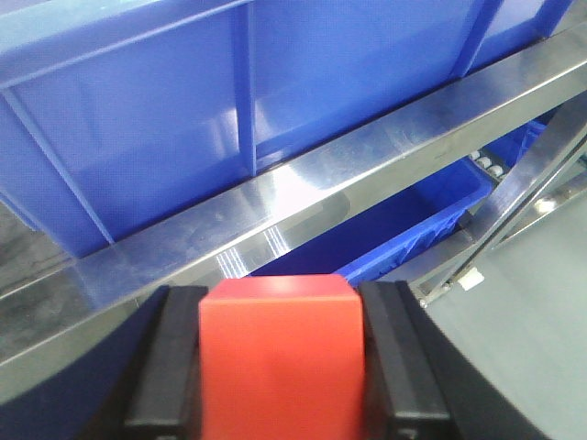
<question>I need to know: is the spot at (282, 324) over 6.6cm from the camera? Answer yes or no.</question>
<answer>yes</answer>
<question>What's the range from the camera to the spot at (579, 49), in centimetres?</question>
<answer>37.4cm</answer>
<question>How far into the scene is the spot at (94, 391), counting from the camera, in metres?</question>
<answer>0.072m</answer>
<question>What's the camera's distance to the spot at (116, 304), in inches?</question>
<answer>10.2in</answer>
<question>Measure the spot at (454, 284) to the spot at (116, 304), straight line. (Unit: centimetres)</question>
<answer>111.7cm</answer>
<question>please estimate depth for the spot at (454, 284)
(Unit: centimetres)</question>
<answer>121.5cm</answer>
